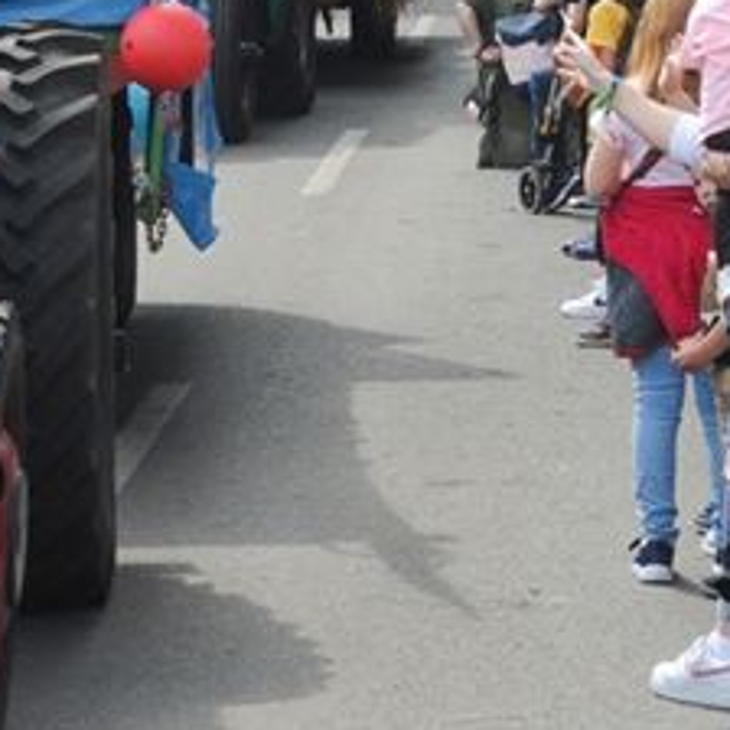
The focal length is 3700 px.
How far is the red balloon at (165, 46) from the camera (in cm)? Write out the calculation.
Edges: (118, 47), (212, 47)
True size ≈ 26.7 cm
Apparent size = 212 − 118 = 94 px
Depth = focal length × true size ÷ apparent size = 3700 × 26.7 ÷ 94 = 1051.0 cm
